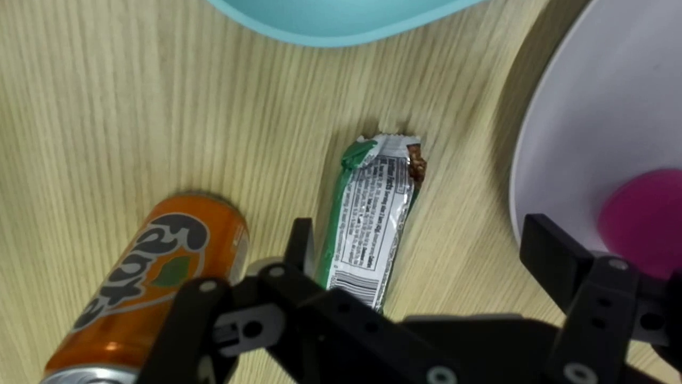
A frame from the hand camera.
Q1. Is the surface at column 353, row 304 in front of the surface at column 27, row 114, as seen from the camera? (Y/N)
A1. Y

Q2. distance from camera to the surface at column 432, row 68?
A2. 7.1 in

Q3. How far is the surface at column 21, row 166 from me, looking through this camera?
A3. 8.2 in

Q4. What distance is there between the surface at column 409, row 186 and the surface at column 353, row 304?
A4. 3.9 in

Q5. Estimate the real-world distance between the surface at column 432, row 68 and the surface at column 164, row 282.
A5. 5.8 in

